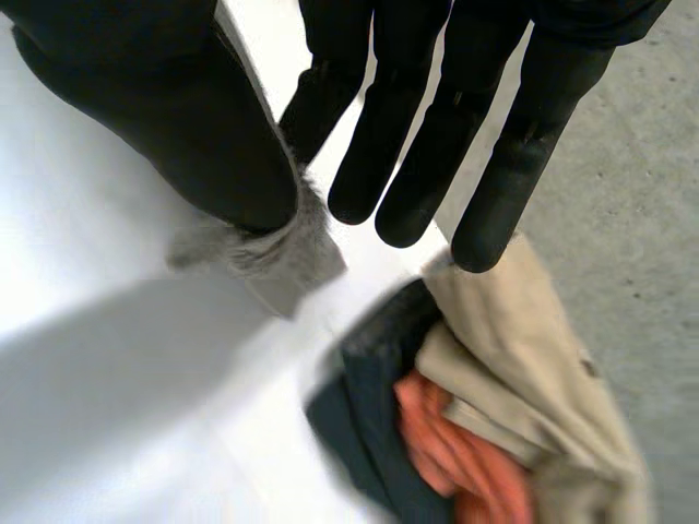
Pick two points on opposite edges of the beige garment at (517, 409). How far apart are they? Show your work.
True size ~ 8.8 cm
Opposite edges: (474, 432), (594, 370)
Size in the image = sqrt((594 - 474)**2 + (432 - 370)**2) = 135 px
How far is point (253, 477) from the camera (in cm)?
29.5
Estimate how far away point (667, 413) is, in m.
0.664
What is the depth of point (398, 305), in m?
0.432
